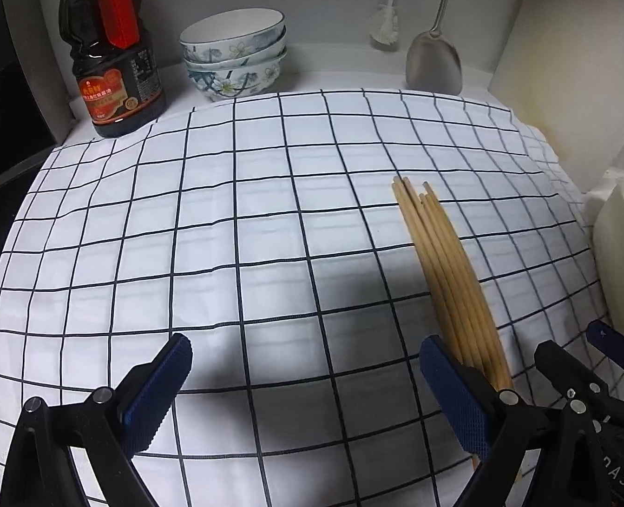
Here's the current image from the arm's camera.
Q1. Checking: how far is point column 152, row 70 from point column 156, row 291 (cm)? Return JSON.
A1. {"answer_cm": 25.4}

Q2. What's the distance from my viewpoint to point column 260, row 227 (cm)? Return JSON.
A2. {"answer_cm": 20.0}

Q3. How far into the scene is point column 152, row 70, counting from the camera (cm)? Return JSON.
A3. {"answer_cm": 23.6}

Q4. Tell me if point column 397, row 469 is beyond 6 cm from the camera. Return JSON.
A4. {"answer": true}

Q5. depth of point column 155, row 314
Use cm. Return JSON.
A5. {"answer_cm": 16.0}

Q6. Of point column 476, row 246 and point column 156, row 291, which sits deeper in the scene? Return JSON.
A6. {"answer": "point column 476, row 246"}

